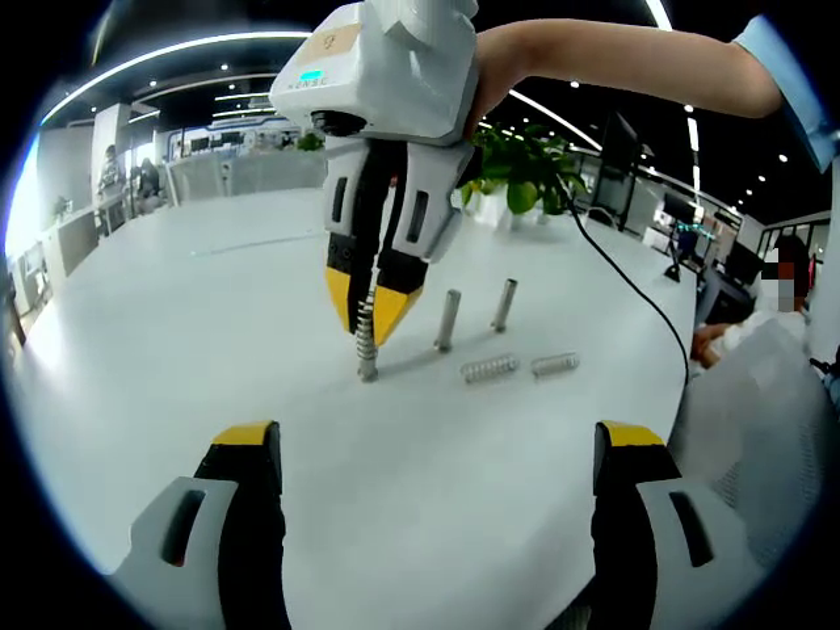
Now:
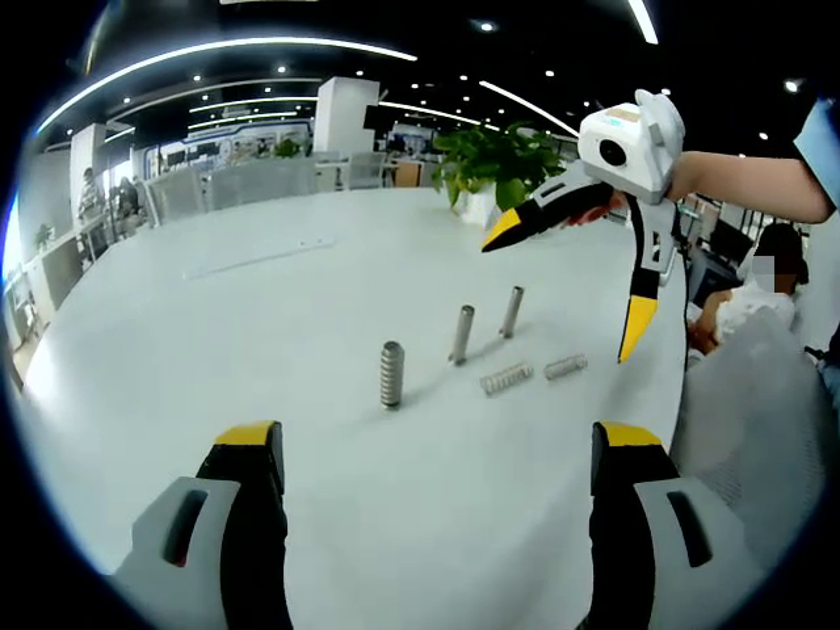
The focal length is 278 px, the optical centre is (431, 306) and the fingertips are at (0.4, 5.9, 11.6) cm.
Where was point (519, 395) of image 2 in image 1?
[501, 386]
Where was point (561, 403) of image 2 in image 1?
[548, 399]
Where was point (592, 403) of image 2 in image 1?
[583, 402]
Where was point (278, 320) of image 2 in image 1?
[278, 298]
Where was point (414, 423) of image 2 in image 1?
[398, 407]
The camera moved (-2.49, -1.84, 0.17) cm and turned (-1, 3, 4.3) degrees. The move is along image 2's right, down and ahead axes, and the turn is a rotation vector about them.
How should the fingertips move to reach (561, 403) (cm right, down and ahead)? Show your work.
Match in image 1: (548, 399)
Lens distortion: too large to triangulate
Depth by eye ~ 22.0 cm
Right of the camera ~ 11.7 cm
Down from the camera ~ 8.8 cm
From the fingertips = (right, down, depth) - fingertips = (11.7, 8.8, 22.0) - (0.4, 5.9, 11.6) = (11.3, 2.9, 10.4) cm
If I closed now, would that point be between the fingertips? no
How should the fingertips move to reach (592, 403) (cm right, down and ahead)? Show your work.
Match in image 1: (583, 402)
Lens distortion: too large to triangulate
Depth by eye ~ 21.9 cm
Right of the camera ~ 15.2 cm
Down from the camera ~ 9.2 cm
From the fingertips = (right, down, depth) - fingertips = (15.2, 9.2, 21.9) - (0.4, 5.9, 11.6) = (14.8, 3.3, 10.3) cm
If I closed now, would that point be between the fingertips? no
